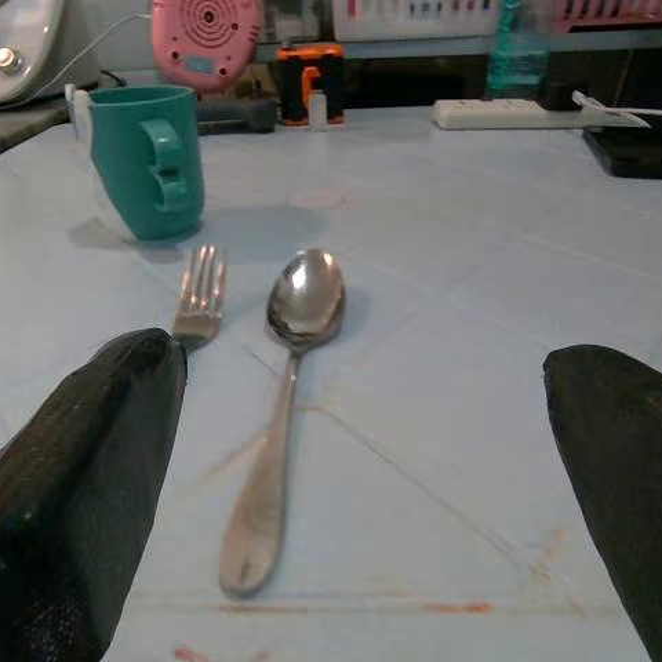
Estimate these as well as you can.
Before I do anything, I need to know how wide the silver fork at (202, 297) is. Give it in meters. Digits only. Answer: 0.023
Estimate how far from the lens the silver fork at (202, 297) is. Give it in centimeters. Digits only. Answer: 30.0
